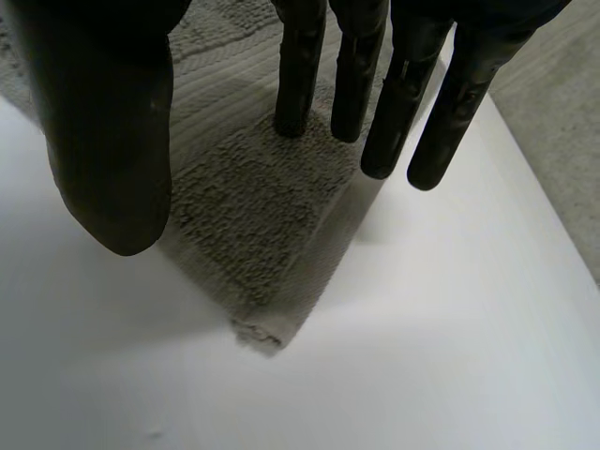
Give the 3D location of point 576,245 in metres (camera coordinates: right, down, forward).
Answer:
(0.365, 0.030, 0.477)

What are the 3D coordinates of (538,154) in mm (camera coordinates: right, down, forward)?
(339, -95, 513)

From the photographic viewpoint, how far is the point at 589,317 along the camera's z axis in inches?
14.51

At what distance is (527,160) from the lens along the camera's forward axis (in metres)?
0.524

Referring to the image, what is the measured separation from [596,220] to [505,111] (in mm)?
196

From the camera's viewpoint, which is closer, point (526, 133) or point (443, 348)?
point (443, 348)

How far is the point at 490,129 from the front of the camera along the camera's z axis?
455 mm

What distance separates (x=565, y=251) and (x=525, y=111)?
219 millimetres

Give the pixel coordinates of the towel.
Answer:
(248, 202)

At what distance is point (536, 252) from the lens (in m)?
0.350

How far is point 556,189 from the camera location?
0.496m

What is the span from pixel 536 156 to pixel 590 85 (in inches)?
4.02

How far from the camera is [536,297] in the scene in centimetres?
29.3

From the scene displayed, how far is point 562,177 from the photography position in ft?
1.614

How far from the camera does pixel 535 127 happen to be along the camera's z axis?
0.518 meters

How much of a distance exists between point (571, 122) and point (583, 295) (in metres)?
0.238
